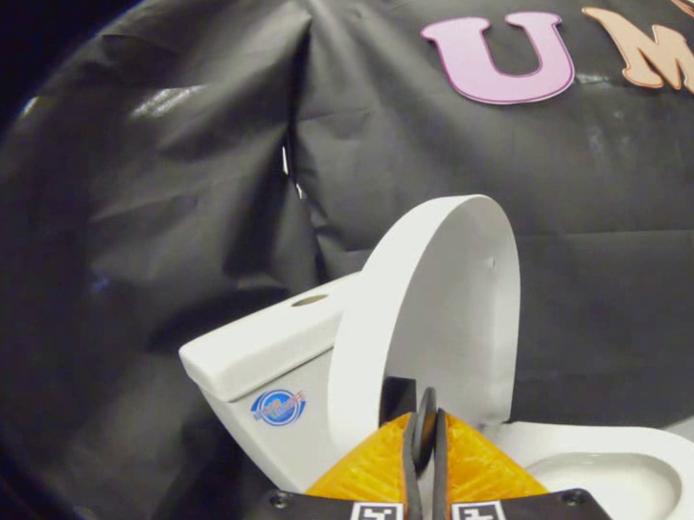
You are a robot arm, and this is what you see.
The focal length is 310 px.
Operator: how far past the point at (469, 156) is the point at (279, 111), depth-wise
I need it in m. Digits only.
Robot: 0.086
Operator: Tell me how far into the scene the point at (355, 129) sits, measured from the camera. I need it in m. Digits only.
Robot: 0.623
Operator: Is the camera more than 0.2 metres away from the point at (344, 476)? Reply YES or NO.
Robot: NO
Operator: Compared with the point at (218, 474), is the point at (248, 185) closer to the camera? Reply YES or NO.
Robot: NO
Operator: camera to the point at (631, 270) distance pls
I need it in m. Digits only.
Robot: 0.386
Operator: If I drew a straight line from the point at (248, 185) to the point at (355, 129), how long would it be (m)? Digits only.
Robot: 0.267
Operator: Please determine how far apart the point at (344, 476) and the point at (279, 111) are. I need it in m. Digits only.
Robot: 0.707
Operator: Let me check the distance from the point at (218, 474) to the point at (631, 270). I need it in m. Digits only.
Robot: 0.759
